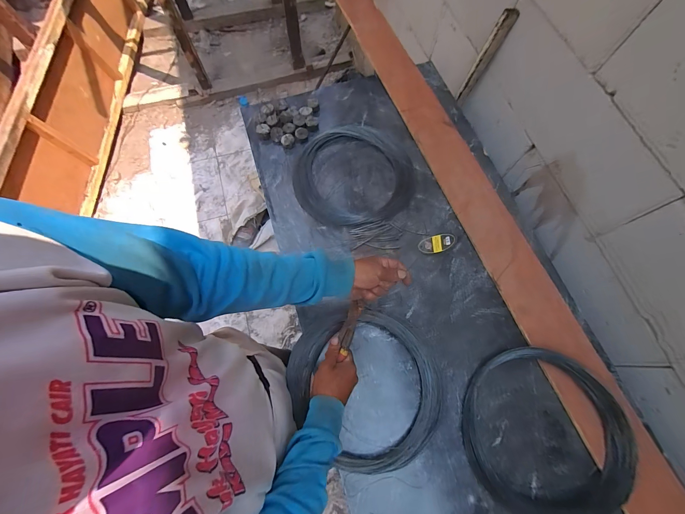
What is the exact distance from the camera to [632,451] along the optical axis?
51.9cm

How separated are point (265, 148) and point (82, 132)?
4.251 feet

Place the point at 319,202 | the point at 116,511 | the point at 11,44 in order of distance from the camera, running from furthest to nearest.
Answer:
the point at 11,44, the point at 319,202, the point at 116,511

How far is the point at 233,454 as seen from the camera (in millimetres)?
295

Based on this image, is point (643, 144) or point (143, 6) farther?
point (143, 6)

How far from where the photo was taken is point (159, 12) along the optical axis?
176.5cm

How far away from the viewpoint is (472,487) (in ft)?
1.768

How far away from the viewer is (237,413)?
0.327m

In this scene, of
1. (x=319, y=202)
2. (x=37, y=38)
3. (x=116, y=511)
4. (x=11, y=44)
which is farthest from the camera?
(x=11, y=44)

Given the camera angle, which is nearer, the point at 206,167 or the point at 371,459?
the point at 371,459

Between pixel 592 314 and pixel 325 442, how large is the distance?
729 mm

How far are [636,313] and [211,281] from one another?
871mm

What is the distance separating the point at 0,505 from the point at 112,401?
0.074m

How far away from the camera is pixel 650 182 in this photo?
562 millimetres

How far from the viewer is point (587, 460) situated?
54.6 cm

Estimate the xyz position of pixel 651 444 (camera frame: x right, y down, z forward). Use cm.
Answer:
(57.9, 35.3, 54.6)

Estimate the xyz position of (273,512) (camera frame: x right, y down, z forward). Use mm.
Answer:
(-83, 308, 351)

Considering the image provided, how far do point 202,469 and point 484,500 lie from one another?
1.788 feet

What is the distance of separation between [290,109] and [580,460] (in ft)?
3.346

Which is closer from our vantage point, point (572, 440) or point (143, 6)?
point (572, 440)

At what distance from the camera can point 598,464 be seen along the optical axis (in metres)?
0.536

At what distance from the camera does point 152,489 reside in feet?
0.643

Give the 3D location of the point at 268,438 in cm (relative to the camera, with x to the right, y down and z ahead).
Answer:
(-9.4, 23.0, 36.9)
